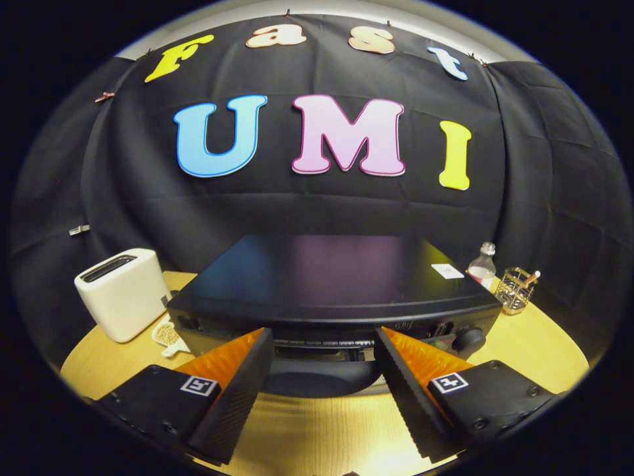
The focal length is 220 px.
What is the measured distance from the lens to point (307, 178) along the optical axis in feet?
2.03

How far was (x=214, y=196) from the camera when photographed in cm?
60.5

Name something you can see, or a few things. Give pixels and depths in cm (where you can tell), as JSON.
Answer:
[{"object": "black toaster oven", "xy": [328, 281], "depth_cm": 21.0}, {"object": "wire holder", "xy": [516, 289]}, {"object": "round wooden table", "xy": [546, 357]}, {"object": "clear bottle", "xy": [482, 264]}, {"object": "control knob", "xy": [468, 340], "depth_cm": 14.2}, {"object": "white toaster", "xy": [120, 294]}]

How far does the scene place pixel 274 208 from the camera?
63.4 centimetres

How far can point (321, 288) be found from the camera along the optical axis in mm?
198

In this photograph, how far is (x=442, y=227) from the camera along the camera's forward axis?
0.70 m

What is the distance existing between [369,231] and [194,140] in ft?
2.18

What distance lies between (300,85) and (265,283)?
0.69 meters

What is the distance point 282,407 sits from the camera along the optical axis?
0.666ft

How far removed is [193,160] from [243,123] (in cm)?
20.3

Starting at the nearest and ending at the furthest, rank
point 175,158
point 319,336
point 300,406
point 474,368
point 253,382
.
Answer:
point 474,368 < point 253,382 < point 319,336 < point 300,406 < point 175,158

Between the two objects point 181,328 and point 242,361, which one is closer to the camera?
point 242,361

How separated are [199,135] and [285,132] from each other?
0.28 metres

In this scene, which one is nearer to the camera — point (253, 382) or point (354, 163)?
point (253, 382)

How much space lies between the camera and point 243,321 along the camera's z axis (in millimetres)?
152

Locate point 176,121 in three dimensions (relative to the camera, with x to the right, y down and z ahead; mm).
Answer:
(-478, -461, 512)

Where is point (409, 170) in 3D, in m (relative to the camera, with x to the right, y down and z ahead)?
(0.302, -0.258, 0.633)

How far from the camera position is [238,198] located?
615mm
